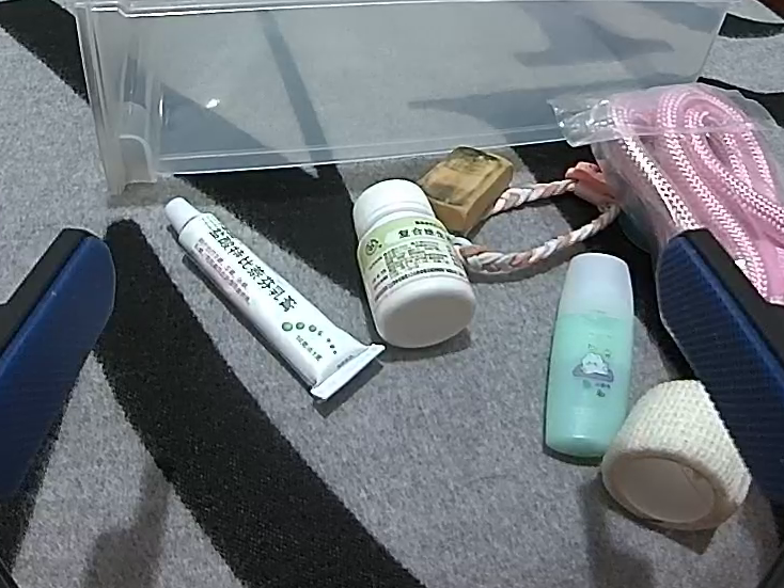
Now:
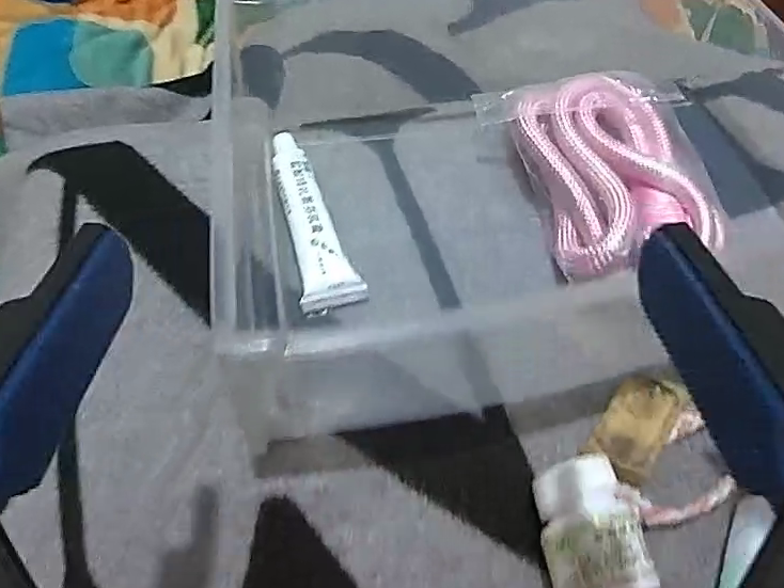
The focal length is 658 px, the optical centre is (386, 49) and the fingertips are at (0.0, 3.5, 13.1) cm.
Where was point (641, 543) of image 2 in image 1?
[450, 248]
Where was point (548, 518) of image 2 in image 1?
[363, 231]
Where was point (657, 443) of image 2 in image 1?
[477, 191]
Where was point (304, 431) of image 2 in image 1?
[157, 176]
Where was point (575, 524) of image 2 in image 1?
[384, 225]
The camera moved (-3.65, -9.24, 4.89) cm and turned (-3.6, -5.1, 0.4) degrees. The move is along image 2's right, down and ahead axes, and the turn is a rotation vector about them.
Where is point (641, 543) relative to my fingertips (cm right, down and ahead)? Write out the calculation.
In image 1: (450, 248)
Lens distortion: too large to triangulate
Estimated depth ≈ 13.5 cm
Right of the camera ≈ 7.1 cm
Down from the camera ≈ 13.9 cm
From the fingertips = (right, down, depth) − fingertips = (7.1, 13.9, 13.5) − (0.0, 3.5, 13.1) = (7.1, 10.4, 0.4) cm
Between the fingers? no
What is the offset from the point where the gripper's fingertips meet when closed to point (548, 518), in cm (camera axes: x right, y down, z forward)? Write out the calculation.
In image 1: (363, 231)
Lens distortion: too large to triangulate
Estimated depth ≈ 15.1 cm
Right of the camera ≈ 4.7 cm
Down from the camera ≈ 13.6 cm
From the fingertips = (right, down, depth) − fingertips = (4.7, 13.6, 15.1) − (0.0, 3.5, 13.1) = (4.7, 10.1, 2.0) cm
Between the fingers? no
